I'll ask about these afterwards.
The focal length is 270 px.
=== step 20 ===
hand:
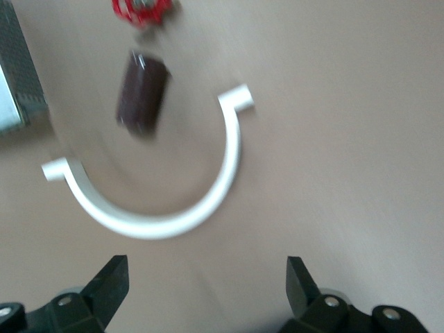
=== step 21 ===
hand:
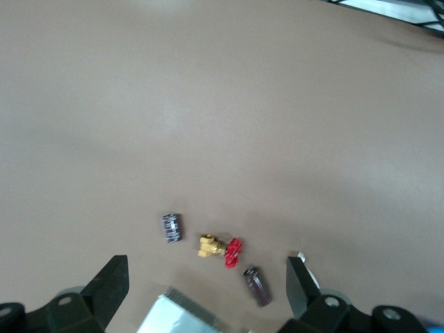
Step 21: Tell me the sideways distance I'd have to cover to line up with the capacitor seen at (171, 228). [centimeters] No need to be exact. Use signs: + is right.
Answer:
-8
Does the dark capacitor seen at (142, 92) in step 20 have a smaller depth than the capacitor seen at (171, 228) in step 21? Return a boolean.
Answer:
true
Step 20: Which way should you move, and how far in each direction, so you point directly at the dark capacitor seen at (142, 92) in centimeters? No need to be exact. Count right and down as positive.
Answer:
-6, -12
